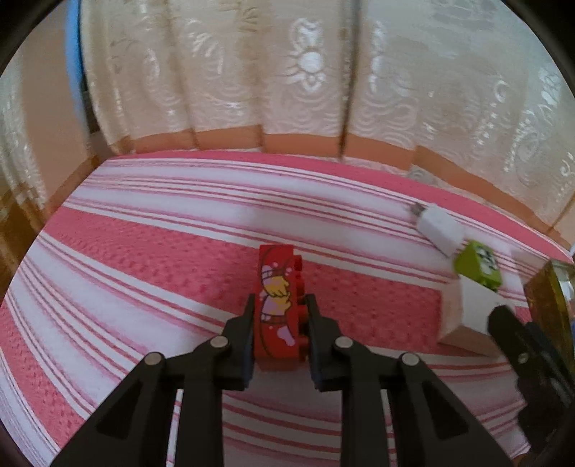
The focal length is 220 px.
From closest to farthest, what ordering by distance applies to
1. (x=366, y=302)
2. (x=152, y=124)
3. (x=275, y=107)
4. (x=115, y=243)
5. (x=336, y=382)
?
(x=336, y=382), (x=366, y=302), (x=115, y=243), (x=275, y=107), (x=152, y=124)

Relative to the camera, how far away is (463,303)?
10.2 cm

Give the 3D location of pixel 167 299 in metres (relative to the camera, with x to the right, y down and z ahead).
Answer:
(-0.076, 0.036, 0.130)

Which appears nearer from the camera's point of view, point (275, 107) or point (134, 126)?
point (275, 107)

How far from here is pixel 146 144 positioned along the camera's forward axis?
0.867 ft

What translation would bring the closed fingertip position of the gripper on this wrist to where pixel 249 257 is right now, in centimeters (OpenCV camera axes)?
(-2.2, -2.7, 2.5)

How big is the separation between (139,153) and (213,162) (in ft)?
0.52

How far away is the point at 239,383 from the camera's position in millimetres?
66

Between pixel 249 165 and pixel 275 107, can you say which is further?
pixel 249 165

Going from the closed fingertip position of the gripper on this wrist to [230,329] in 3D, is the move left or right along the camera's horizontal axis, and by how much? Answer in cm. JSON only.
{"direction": "left", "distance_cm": 2.2}

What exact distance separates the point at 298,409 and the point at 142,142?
371mm

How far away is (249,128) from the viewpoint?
9.37 inches

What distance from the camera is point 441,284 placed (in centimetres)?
14.1

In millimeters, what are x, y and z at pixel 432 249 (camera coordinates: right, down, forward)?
(136, 4, 165)

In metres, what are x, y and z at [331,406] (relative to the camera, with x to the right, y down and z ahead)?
(0.027, 0.086, 0.092)

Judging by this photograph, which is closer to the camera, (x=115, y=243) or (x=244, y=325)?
(x=244, y=325)

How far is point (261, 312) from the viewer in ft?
0.31

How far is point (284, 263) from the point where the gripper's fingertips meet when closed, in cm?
3.4

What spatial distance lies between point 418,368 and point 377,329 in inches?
2.53

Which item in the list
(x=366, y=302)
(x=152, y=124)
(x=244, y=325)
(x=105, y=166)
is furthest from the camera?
(x=105, y=166)

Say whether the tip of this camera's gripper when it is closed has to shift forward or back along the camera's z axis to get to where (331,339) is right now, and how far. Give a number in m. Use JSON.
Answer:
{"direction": "back", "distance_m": 0.047}

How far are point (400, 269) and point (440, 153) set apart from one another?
19.2cm

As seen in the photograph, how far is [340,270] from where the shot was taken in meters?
0.15

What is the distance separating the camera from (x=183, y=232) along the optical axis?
0.17m

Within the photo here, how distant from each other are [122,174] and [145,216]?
129 mm

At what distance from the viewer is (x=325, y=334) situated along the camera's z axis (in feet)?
0.28

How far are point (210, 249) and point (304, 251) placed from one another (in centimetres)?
7.0
